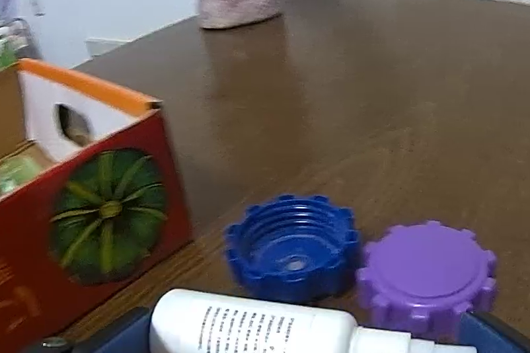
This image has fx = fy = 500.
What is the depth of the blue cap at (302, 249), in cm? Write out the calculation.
Actual size ≈ 5.3 cm
Endpoints: (224, 249), (361, 249)
Size in pixels = 361 - 224 = 137 px
Depth = focal length * actual size / size in pixels = 500 * 5.3 / 137 = 19.3 cm
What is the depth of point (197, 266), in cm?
21.8
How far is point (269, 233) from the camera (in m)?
0.21
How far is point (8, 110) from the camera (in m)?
0.33
